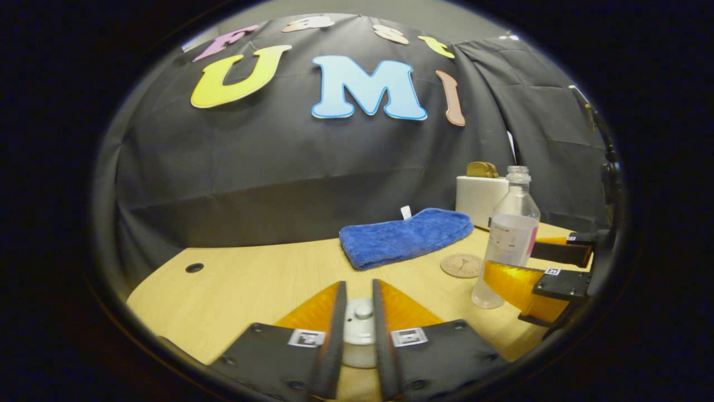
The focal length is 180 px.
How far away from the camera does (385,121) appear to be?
1.571 ft

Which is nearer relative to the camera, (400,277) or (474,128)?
(400,277)

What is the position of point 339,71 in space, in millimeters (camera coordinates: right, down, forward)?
(-56, -490, 419)

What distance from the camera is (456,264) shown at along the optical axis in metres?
0.295

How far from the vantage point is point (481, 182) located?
17.81 inches

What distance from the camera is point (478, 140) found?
565mm

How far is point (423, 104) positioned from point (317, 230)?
584 mm

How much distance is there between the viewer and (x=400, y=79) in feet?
1.496

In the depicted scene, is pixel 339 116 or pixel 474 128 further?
pixel 474 128

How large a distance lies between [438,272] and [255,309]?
0.327m

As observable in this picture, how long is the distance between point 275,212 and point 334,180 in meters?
0.193

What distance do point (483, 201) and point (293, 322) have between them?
57.4 centimetres

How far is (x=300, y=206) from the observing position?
47.3cm

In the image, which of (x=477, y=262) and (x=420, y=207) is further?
(x=420, y=207)

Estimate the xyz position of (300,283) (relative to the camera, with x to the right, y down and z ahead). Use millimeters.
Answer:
(-103, 163, 286)

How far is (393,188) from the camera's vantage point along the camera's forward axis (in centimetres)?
52.7

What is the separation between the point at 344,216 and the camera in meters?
0.510

